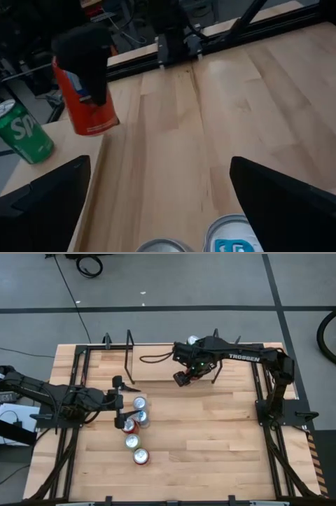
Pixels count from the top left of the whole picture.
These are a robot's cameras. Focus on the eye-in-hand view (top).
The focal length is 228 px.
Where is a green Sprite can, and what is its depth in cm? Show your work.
Pixel: (22, 132)
Edge pixels: (8, 145), (35, 118)
Size in pixels = √((35 - 8)² + (145 - 118)²) = 38 px
True size ≈ 6.5 cm
Depth = focal length · true size / size in pixels = 228 · 6.5 / 38 = 39.0 cm
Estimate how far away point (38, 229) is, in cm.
6.4
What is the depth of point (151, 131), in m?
0.477
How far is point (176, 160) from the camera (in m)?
0.400
